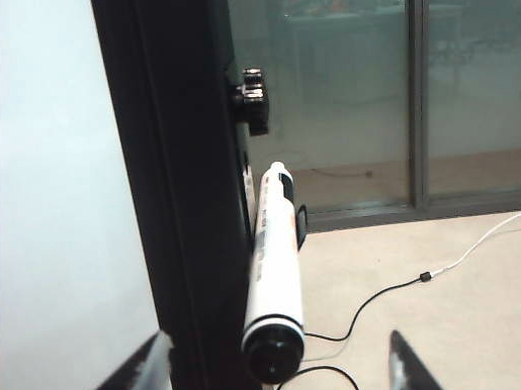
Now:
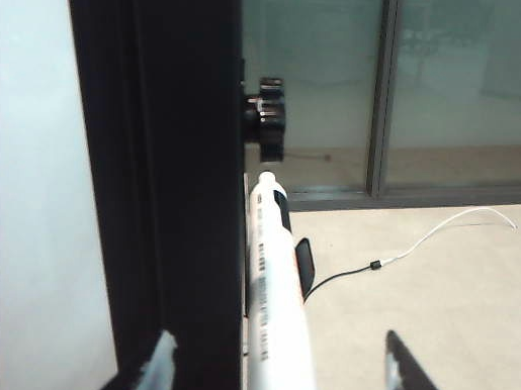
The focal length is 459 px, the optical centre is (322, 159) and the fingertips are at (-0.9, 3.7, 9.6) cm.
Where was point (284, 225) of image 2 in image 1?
[286, 197]
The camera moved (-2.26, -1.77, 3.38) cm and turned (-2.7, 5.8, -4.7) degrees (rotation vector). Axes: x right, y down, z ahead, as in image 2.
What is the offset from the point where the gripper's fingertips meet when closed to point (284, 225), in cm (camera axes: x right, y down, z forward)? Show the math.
In image 1: (286, 197)
Lens distortion: small
Without the rotation = (286, 197) rotated by (2.7, -5.8, 4.7) degrees = (237, 171)
Disparity in y = 171 - 225 = -54 px
Pixels from centre = 171 - 159 = 12 px
Depth = (focal length × move down - pixels from centre × move ahead) / disparity = (459 × (-1.77) - 12 × 3.38) / (-54) = (-812.43 - 40.56) / (-54) = -852.99 / (-54) = 15.8 cm
Right of the camera = (x - centre x) × depth / focal length = (284 - 322) × 15.8 / 459 = -1.3 cm
Down from the camera = (y - centre y) × depth / focal length = (225 - 159) × 15.8 / 459 = 2.3 cm
Offset = (right, down, depth) - fingertips = (-1.3, 2.3, 15.8) - (-0.9, 3.7, 9.6) = (-0.4, -1.4, 6.2) cm
Between the fingers? no
